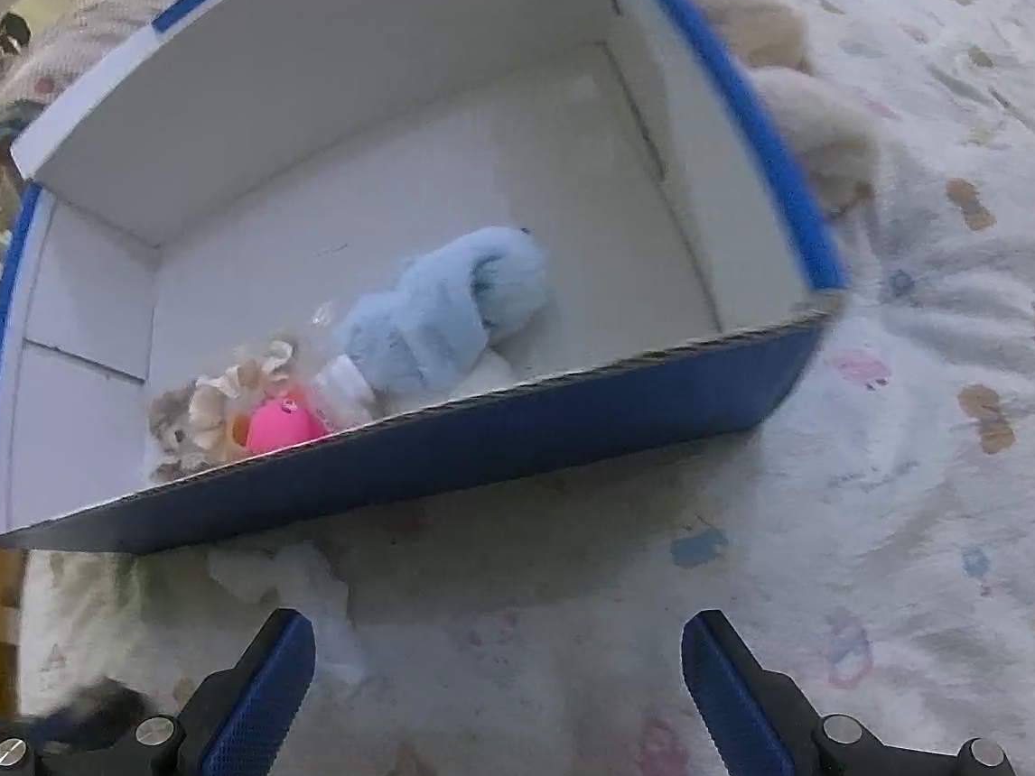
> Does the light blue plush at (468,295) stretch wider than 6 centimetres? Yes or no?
No.
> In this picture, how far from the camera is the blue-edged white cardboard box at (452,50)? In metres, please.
0.224 metres.
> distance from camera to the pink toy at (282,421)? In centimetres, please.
20.7 centimetres.
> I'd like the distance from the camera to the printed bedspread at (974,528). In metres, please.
0.139 metres.
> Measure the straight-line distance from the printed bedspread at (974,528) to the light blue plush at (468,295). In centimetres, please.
19.0 centimetres.
